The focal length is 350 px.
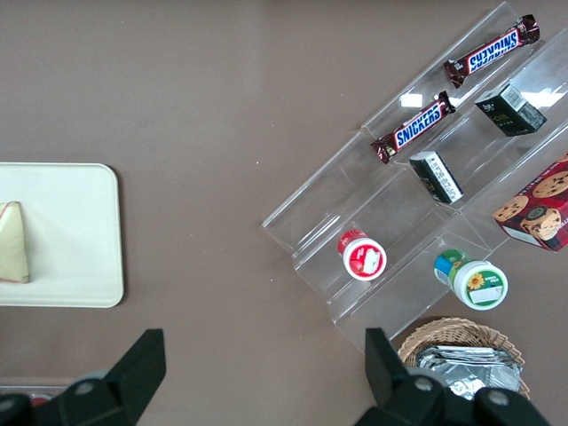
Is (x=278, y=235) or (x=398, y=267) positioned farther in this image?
(x=278, y=235)

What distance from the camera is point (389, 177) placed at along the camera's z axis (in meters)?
0.593

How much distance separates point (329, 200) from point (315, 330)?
23.9cm

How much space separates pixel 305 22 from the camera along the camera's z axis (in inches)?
22.20

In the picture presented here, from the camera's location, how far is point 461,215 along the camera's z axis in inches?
19.95

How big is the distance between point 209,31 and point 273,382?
0.621 meters

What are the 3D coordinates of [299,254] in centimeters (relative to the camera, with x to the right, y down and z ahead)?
(1.7, 7.5, 60.7)

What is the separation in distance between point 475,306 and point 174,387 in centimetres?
54.8

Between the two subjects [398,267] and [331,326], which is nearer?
[398,267]

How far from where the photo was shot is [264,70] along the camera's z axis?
0.575m

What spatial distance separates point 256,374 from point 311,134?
0.449m

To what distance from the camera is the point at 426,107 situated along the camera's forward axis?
50.7cm

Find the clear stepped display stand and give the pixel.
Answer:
(356, 223)

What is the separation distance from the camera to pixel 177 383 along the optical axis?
0.661 metres

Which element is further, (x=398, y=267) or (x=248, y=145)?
(x=248, y=145)

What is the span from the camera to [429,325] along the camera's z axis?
2.004 ft

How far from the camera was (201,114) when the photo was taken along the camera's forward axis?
58.8cm

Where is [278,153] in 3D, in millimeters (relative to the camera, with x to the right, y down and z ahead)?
(-19, -95, 595)
